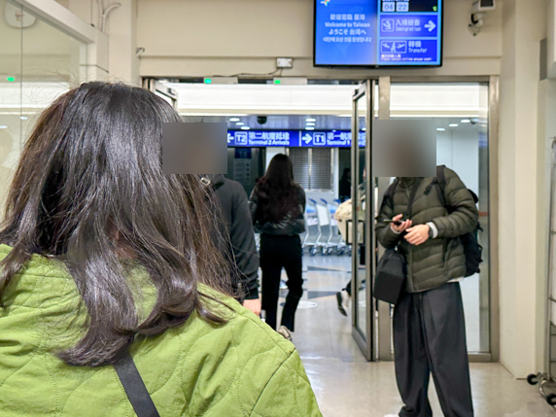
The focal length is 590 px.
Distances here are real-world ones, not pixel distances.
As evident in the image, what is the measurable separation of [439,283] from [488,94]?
6.32ft

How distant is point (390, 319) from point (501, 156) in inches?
55.8

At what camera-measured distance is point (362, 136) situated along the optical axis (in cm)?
483

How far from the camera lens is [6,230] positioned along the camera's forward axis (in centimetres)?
77

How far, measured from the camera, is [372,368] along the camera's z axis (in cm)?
422

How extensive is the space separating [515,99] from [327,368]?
2250 millimetres

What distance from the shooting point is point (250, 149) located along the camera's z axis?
7.67 meters

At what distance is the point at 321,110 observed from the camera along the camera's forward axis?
7.55 metres

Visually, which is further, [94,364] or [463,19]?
[463,19]

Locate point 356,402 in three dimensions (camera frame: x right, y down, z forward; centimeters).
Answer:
(46, 114, 361)

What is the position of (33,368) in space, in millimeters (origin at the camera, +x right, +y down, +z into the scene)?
(-261, 170, 649)

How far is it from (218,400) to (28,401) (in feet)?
0.65

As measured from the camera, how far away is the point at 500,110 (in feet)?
13.8

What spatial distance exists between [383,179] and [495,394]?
5.30 ft

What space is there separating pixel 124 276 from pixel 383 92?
12.5ft

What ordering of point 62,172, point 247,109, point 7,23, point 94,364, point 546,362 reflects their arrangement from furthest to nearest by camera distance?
1. point 247,109
2. point 546,362
3. point 7,23
4. point 62,172
5. point 94,364

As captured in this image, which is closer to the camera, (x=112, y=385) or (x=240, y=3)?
(x=112, y=385)

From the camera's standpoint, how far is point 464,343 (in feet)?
9.90

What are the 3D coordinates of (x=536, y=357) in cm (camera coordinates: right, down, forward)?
(171, 97, 400)

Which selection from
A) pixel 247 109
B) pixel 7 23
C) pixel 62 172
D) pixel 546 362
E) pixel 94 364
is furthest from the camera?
pixel 247 109

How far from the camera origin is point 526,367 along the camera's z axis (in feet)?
13.2

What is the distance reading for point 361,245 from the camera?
4588 millimetres

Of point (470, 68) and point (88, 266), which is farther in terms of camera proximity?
point (470, 68)
